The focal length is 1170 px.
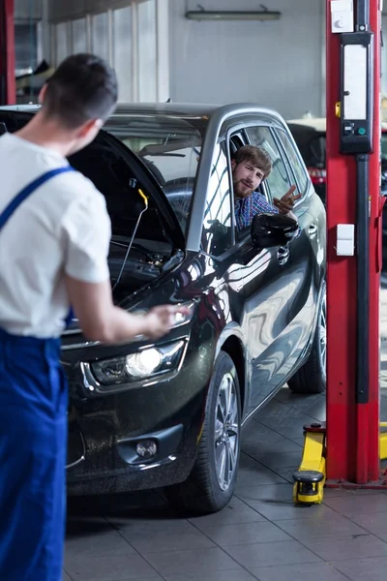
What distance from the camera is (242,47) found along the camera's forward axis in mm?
25891

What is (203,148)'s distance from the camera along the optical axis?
5.52 metres

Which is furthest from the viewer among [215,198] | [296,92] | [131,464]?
[296,92]

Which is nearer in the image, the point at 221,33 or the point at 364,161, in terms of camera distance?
the point at 364,161

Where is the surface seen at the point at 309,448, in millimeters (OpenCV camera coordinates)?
(552, 755, 5570)

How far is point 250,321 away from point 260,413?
165cm

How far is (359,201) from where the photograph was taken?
516 cm

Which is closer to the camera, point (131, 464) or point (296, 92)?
point (131, 464)

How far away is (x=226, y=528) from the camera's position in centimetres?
488

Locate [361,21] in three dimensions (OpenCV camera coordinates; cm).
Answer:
(73, -116, 504)

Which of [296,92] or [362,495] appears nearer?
[362,495]

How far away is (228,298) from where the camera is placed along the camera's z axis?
201 inches

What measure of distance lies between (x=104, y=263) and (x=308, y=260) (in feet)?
12.6

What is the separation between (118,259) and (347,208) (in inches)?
41.2

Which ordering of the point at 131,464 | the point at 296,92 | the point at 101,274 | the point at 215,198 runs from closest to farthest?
the point at 101,274, the point at 131,464, the point at 215,198, the point at 296,92

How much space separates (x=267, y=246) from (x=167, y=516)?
1353 mm

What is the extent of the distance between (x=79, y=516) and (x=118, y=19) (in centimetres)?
1777

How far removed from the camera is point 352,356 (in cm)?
533

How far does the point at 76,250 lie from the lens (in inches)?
109

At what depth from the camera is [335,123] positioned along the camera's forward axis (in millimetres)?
5152

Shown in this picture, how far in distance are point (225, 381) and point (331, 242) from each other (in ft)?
2.64

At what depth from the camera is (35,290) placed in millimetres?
2871

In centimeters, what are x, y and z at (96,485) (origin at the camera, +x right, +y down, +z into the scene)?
(-38, 76, 453)
